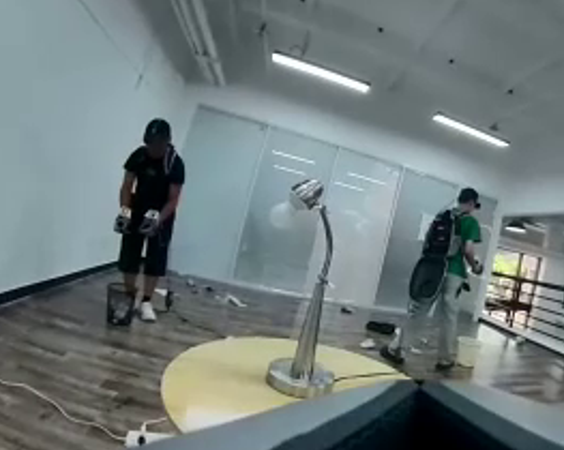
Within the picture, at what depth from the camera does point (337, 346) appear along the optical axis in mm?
3124

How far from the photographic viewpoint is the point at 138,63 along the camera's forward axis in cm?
361.2

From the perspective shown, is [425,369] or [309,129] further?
[309,129]

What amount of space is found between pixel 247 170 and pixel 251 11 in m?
2.309

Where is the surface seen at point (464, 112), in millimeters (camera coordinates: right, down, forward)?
(3073, -2055, 4832)

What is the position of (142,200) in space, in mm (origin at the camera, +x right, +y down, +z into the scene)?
(-1164, -196, 2814)

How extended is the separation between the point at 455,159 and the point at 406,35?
8.087 ft

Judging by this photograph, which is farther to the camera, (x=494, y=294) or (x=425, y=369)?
(x=494, y=294)

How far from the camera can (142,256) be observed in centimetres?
299.2

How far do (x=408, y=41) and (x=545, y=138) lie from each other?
2.892m

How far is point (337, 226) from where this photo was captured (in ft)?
16.835

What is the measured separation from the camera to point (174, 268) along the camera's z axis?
202.08 inches

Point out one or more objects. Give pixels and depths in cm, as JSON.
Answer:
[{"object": "lamp", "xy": [307, 343], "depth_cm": 70.8}]

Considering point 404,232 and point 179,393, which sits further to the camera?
point 404,232

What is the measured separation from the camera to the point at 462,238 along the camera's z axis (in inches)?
100.83

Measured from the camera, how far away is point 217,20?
4.584 metres

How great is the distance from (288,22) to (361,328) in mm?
4176

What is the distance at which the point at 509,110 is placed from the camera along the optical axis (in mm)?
4087
